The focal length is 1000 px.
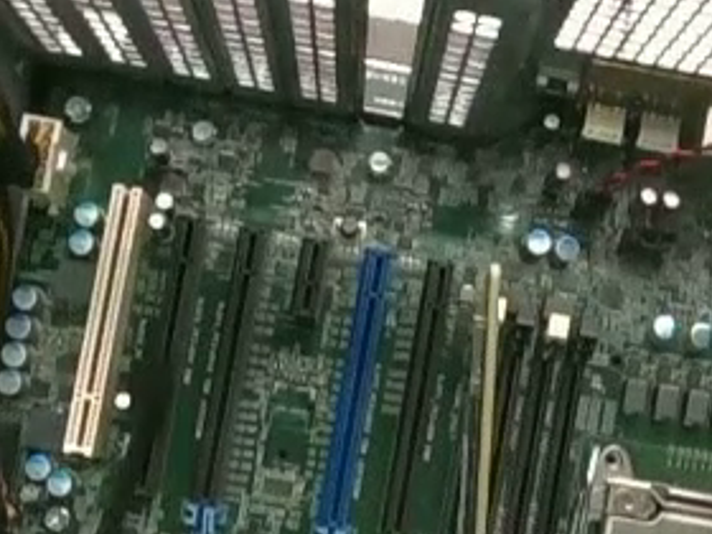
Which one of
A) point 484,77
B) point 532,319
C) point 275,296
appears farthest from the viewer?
point 275,296

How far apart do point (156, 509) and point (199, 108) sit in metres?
0.13

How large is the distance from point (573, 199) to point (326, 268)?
0.09 meters

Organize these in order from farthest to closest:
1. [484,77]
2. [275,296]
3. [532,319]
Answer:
[275,296] > [532,319] > [484,77]

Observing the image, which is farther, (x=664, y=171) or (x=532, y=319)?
(x=664, y=171)

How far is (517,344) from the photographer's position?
322 millimetres

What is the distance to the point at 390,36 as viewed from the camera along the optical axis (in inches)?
11.08

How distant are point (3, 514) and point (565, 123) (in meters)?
0.21

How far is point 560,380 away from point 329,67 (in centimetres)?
12.3

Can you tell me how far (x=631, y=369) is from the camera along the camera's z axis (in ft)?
1.08

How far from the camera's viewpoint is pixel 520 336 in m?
0.32

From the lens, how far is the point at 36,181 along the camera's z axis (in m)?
0.32

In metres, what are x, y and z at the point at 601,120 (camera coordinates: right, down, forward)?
(0.079, -0.047, 0.329)

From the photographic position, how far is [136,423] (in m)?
0.30

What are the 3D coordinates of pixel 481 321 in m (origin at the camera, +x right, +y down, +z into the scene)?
(0.042, 0.018, 0.332)

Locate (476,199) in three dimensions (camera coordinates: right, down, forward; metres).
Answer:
(0.041, -0.022, 0.340)

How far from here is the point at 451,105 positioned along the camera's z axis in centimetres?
31.5

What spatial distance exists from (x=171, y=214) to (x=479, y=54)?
116 mm

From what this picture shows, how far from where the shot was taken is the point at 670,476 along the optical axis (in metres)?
0.32

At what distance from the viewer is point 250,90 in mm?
336

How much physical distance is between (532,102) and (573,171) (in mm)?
27

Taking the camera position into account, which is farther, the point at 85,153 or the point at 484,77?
the point at 85,153
